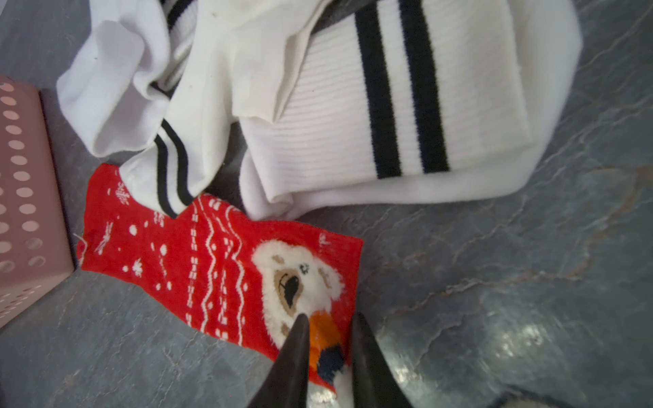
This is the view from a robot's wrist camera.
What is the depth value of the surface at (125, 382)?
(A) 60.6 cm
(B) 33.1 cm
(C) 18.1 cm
C
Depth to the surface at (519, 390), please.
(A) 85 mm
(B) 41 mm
A
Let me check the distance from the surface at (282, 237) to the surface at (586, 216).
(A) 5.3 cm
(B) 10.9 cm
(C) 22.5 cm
B
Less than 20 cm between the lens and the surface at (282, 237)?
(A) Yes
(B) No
A
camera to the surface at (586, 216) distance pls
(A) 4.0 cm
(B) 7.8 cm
B
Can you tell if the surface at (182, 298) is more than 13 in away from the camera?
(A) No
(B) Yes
A
